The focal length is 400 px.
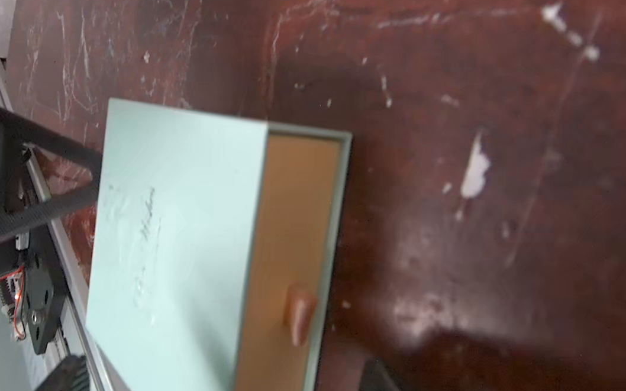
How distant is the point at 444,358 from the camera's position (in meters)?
0.108

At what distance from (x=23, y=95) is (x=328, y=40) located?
1.268 ft

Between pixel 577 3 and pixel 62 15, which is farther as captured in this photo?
pixel 62 15

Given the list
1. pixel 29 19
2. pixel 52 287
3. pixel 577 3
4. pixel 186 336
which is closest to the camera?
pixel 577 3

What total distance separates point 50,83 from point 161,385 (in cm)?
28.9

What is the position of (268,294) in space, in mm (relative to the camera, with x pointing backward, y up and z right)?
(-106, -23, -12)

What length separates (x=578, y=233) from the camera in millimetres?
92

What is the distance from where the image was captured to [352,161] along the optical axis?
121mm

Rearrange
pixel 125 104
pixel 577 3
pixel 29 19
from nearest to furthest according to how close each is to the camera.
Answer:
pixel 577 3, pixel 125 104, pixel 29 19

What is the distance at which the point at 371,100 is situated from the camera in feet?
0.382

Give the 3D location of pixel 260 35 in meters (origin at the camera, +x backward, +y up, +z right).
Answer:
(-0.142, 0.055, -0.020)

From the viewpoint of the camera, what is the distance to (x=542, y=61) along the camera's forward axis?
0.093 metres

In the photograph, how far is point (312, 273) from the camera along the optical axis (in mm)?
119

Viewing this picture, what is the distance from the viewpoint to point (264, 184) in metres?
0.096

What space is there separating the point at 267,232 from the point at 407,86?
51 mm

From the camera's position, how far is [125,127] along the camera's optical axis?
13.4 cm

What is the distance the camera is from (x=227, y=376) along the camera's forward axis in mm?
103

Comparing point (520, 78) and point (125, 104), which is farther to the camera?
point (125, 104)

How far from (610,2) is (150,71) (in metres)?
0.176

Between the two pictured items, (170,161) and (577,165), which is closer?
(577,165)

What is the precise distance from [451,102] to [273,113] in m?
0.059

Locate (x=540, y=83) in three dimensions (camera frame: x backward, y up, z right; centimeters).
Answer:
(-9.4, 2.2, 4.5)
